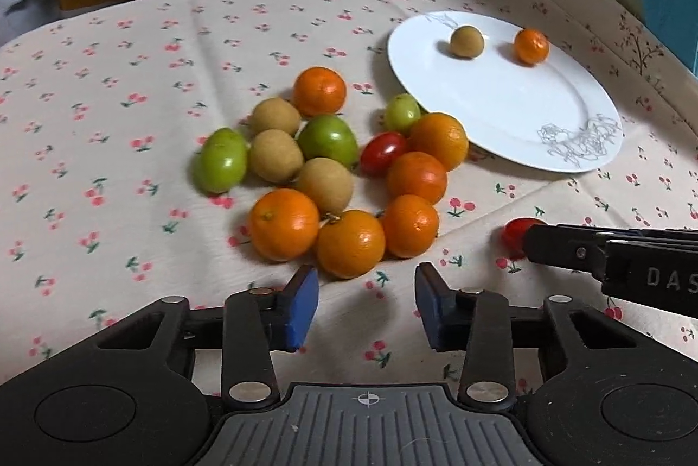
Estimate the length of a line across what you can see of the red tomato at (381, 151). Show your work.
Real size ≈ 3.1 cm
Edge pixels: (363, 170), (400, 133)
Size in the image = sqrt((400 - 363)^2 + (170 - 133)^2) = 52 px
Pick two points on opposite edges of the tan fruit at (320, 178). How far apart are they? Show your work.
Real size ≈ 2.9 cm
Edge pixels: (305, 163), (348, 204)
Size in the image = sqrt((348 - 305)^2 + (204 - 163)^2) = 59 px
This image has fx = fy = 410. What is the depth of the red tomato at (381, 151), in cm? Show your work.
Depth = focal length * real size / size in the image = 410 * 3.1 / 52 = 24.4 cm
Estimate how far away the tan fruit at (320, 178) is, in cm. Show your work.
Depth = focal length * real size / size in the image = 410 * 2.9 / 59 = 20.2 cm
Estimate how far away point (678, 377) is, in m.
0.052
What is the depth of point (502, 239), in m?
0.213
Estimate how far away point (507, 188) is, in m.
0.241
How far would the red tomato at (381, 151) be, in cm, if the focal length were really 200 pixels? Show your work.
Depth = focal length * real size / size in the image = 200 * 3.1 / 52 = 11.9 cm
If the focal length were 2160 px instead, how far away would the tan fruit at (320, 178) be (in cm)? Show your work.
Depth = focal length * real size / size in the image = 2160 * 2.9 / 59 = 106.2 cm
